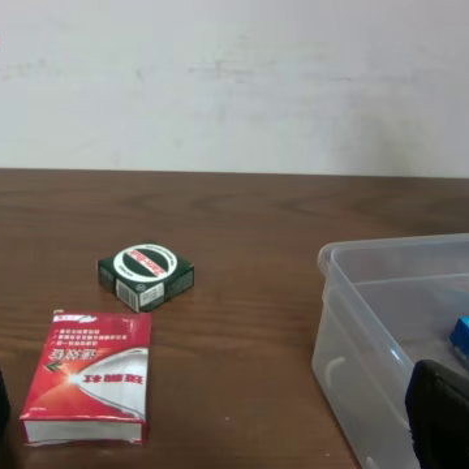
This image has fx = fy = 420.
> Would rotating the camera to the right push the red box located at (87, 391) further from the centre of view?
yes
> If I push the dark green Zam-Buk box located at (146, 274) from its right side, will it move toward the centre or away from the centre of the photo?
away from the centre
